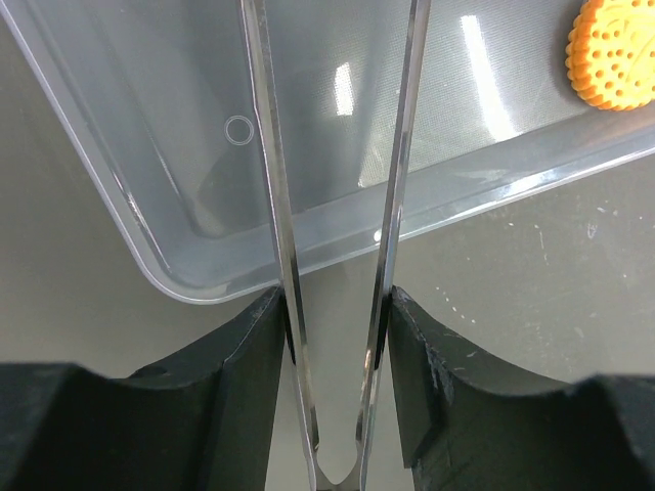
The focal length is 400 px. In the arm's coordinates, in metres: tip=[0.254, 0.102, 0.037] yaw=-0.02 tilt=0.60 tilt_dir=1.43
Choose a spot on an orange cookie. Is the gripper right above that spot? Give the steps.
Orange cookie: at (610, 50)
Going straight down, the gripper lands at: (331, 273)
Error right in the image ≈ 0.103 m
Error up in the image ≈ 0.088 m
Image right, in the arm's axes = (cos(yaw), sin(yaw)) = (cos(-0.02), sin(-0.02)) = (1.000, -0.020)
Image up, in the arm's axes = (-sin(yaw), cos(yaw)) = (0.020, 1.000)
Move = error right * image right + error up * image up = 0.103 * (1.000, -0.020) + 0.088 * (0.020, 1.000) = (0.105, 0.086) m
Goal = tip + move = (0.254, 0.102) + (0.105, 0.086) = (0.359, 0.188) m
Distance to move = sqrt(0.105^2 + 0.086^2) = 0.136 m
Lined up (within 0.02 m)? 0.136 >= 0.02, so no
